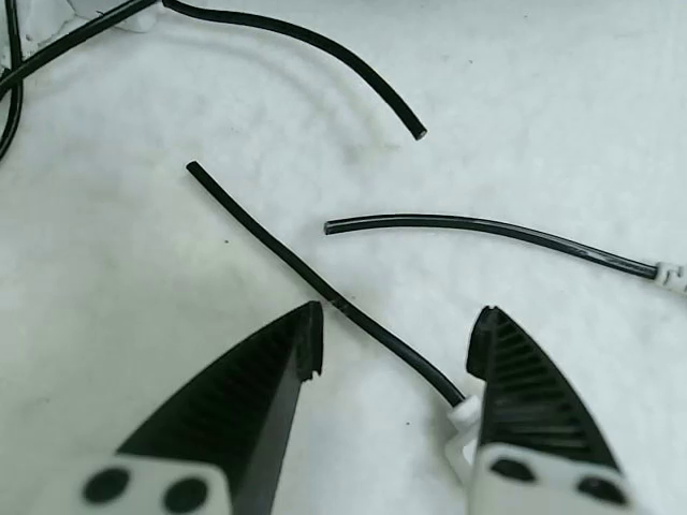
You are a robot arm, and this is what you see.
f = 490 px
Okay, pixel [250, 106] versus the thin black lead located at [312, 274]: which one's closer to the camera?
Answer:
The thin black lead located at [312, 274].
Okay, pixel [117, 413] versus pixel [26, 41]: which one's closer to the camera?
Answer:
Pixel [117, 413].
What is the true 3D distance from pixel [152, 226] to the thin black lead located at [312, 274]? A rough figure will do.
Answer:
0.07 m.
